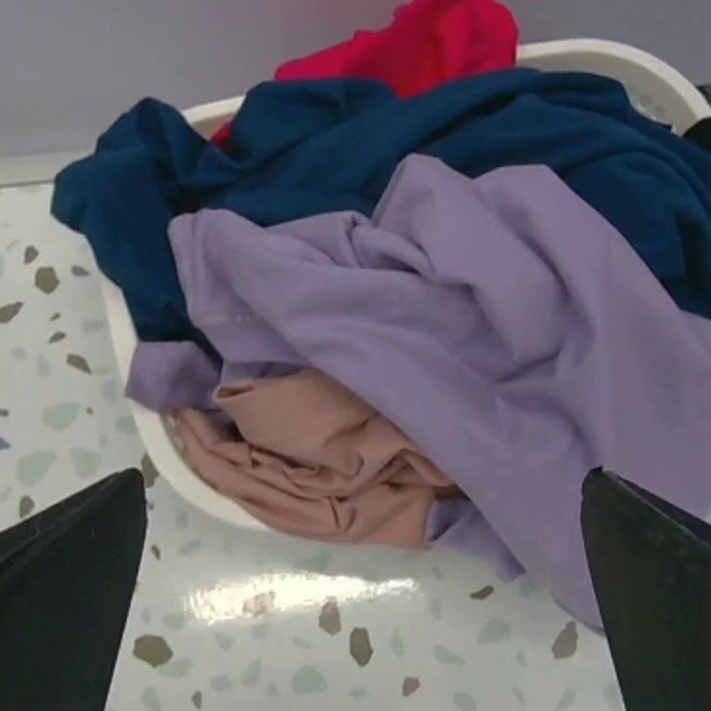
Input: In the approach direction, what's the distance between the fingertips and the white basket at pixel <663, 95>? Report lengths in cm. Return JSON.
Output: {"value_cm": 35.1}
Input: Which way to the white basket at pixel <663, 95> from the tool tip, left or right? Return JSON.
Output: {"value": "right"}
